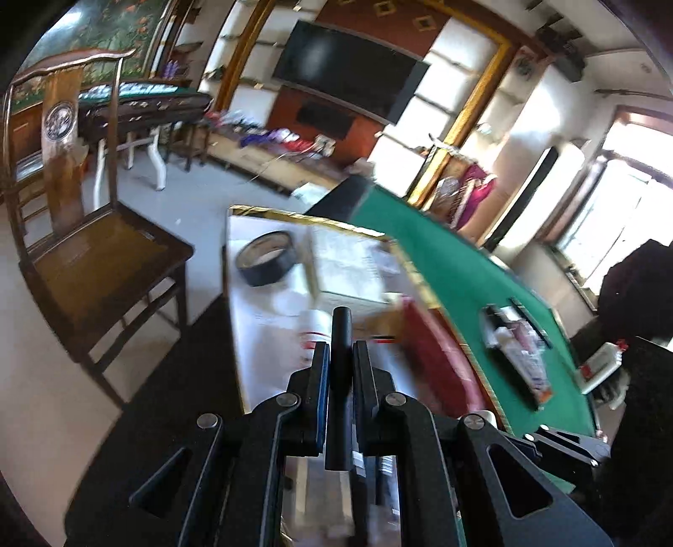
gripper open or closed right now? closed on a black stick-like object
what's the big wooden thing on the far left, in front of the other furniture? a wooden chair
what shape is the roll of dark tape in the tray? round ring
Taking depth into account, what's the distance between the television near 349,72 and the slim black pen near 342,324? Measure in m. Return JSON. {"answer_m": 2.27}
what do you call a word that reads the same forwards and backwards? It's called a palindrome.
